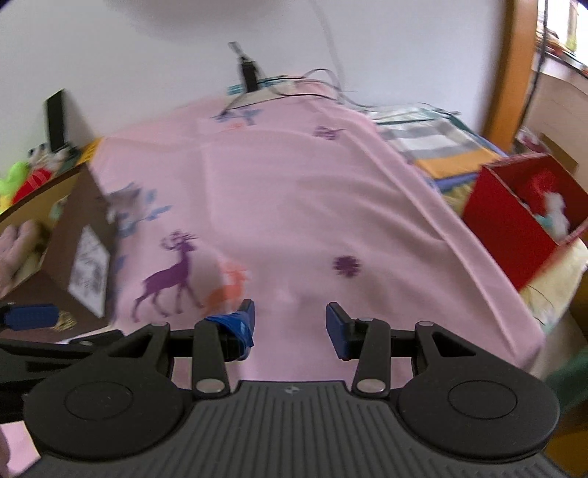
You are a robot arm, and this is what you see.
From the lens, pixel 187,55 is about 53.5 cm away.
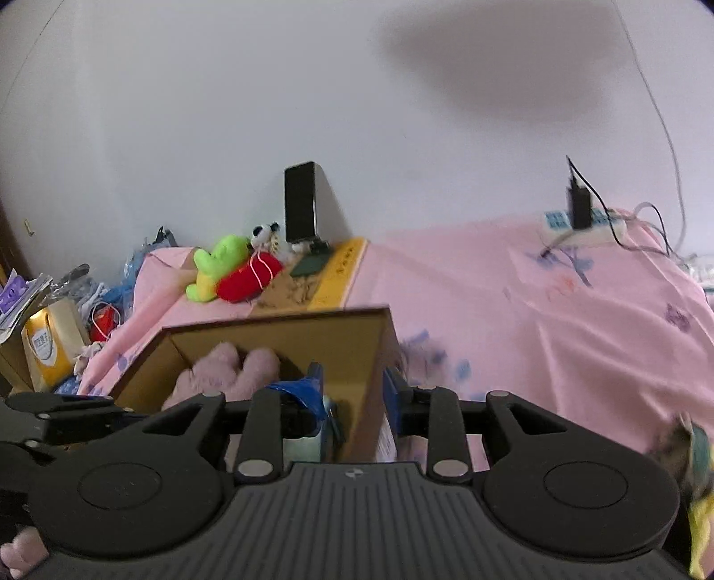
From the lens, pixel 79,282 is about 74.8 cm away.
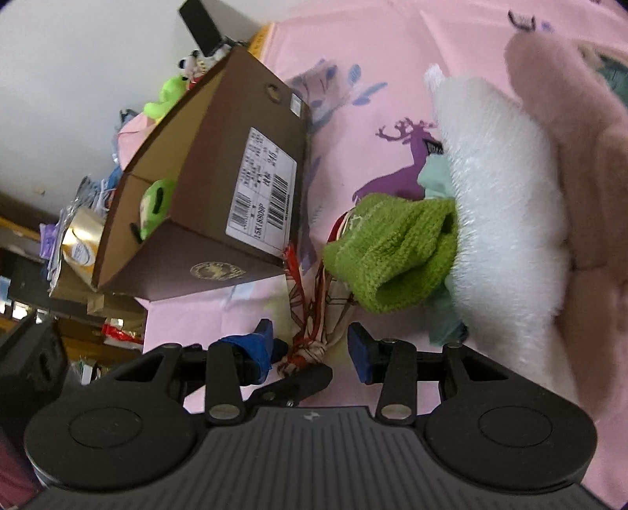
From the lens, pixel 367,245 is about 13.7 cm away.
